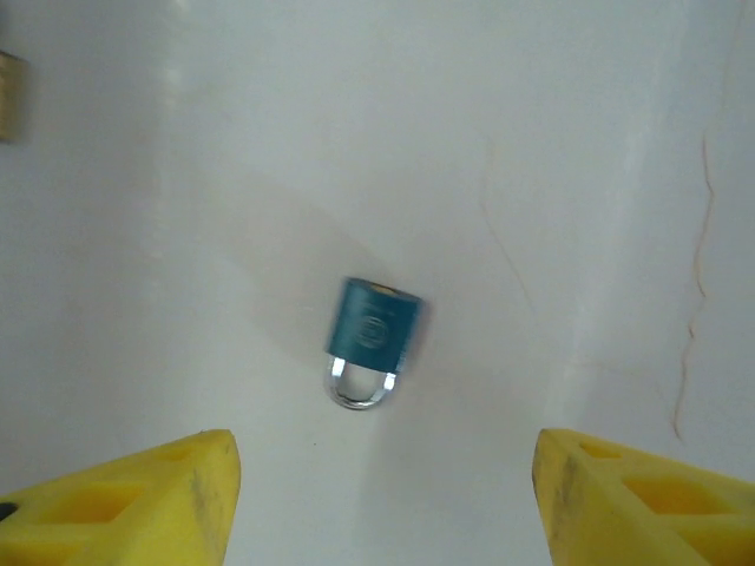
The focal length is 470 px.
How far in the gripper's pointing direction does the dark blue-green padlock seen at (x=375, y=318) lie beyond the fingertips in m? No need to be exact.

0.05 metres.

